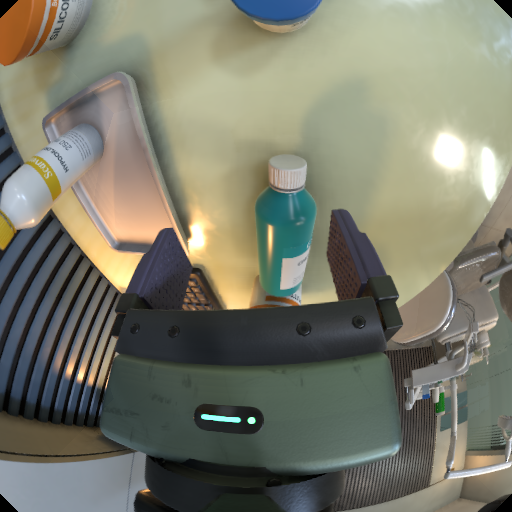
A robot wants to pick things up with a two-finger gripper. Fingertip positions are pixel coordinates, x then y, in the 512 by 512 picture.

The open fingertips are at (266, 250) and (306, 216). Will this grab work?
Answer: No

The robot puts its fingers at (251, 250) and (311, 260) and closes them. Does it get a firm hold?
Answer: Yes

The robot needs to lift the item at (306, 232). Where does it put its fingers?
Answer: [[249, 230], [319, 235]]

